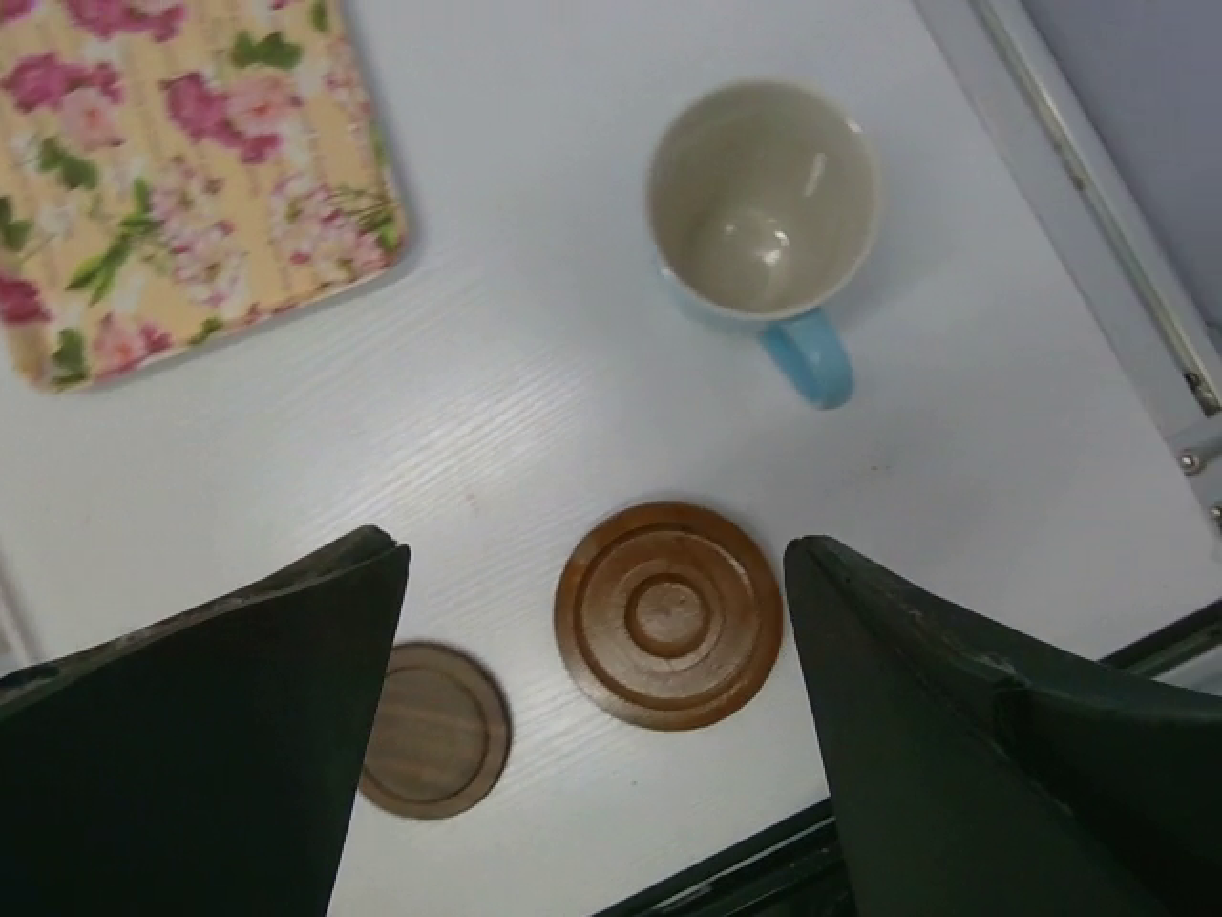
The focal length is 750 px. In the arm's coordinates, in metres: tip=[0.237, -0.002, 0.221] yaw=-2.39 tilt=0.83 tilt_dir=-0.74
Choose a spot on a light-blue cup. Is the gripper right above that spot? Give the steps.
Light-blue cup: at (766, 186)
Spot straight below the gripper: (638, 473)
Offset right in the image: about 0.056 m
Offset up in the image: about 0.126 m
Image right, in the arm's axes = (cos(yaw), sin(yaw)) = (cos(-2.39), sin(-2.39)) = (-0.731, -0.683)
Image up, in the arm's axes = (-sin(yaw), cos(yaw)) = (0.683, -0.731)
Move = offset right * image right + offset up * image up = 0.056 * (-0.731, -0.683) + 0.126 * (0.683, -0.731) = (0.045, -0.130) m
New position = tip + move = (0.237, -0.002) + (0.045, -0.130) = (0.282, -0.132) m
Length of the move = sqrt(0.045^2 + (-0.130)^2) = 0.138 m
Lined up (within 0.02 m)? 0.138 >= 0.02, so no
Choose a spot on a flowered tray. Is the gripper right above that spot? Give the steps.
Flowered tray: at (197, 186)
Spot straight below the gripper: (638, 473)
Offset right in the image: about -0.220 m
Offset up in the image: about 0.143 m
Image right, in the arm's axes = (cos(yaw), sin(yaw)) = (cos(-2.39), sin(-2.39)) = (-0.731, -0.683)
Image up, in the arm's axes = (-sin(yaw), cos(yaw)) = (0.683, -0.731)
Move = offset right * image right + offset up * image up = -0.220 * (-0.731, -0.683) + 0.143 * (0.683, -0.731) = (0.258, 0.046) m
New position = tip + move = (0.237, -0.002) + (0.258, 0.046) = (0.495, 0.044) m
Length of the move = sqrt(0.258^2 + 0.046^2) = 0.262 m
Lined up (within 0.02 m)? 0.262 >= 0.02, so no
